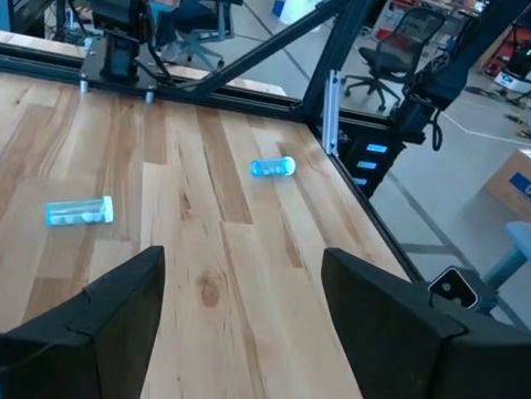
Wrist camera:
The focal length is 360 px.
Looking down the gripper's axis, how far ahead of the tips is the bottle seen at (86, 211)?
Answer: 23.9 cm
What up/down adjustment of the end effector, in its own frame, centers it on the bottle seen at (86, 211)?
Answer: 7.6 cm down
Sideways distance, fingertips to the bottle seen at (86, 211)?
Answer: 14.3 cm left
